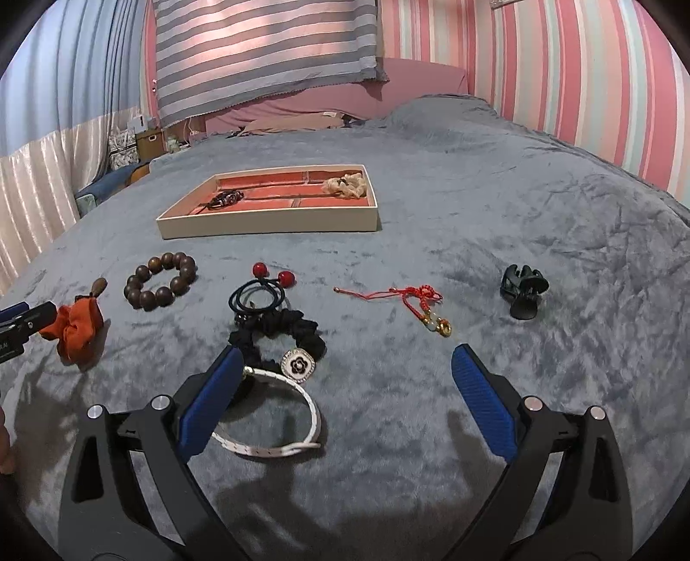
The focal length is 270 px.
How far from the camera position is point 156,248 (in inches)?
12.88

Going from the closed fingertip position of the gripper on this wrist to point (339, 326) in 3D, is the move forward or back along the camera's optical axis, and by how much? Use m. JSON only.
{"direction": "forward", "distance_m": 0.083}

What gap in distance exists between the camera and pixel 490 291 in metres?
0.239

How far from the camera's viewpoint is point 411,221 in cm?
37.0

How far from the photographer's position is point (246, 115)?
5.248 ft

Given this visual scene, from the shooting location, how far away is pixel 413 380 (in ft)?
0.558

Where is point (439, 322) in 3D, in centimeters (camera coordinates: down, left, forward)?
(3.9, -7.7, 20.6)

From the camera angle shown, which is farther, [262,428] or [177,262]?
[177,262]

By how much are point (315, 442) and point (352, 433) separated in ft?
0.076

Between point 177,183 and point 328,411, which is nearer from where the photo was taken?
point 328,411

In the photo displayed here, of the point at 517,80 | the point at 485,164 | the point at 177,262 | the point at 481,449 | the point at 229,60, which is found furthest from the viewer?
the point at 229,60

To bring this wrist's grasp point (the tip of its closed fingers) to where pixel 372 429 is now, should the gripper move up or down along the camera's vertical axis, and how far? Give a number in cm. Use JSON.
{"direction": "down", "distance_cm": 5.8}

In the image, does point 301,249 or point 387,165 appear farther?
point 387,165

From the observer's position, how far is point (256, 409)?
0.151 m

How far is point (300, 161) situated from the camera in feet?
2.304

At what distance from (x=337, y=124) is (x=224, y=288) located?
159.1 cm

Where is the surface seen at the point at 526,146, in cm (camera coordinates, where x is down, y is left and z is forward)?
(-30.5, -43.5, 47.3)

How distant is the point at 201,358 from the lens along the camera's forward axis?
17.6cm

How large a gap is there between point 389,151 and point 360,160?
180 mm

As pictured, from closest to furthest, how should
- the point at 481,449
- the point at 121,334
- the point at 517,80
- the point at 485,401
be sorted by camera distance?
the point at 485,401
the point at 481,449
the point at 121,334
the point at 517,80

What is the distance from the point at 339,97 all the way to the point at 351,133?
676mm

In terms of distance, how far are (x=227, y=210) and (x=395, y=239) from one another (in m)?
0.290

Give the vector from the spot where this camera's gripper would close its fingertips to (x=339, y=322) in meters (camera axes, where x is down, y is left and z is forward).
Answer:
(0.002, 0.006, 0.086)

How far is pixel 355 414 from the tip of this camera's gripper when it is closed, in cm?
5.7

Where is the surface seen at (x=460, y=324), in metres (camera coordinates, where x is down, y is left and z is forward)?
(0.042, -0.098, 0.209)

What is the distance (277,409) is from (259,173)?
50.1 centimetres

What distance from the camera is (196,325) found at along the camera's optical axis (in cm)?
20.3
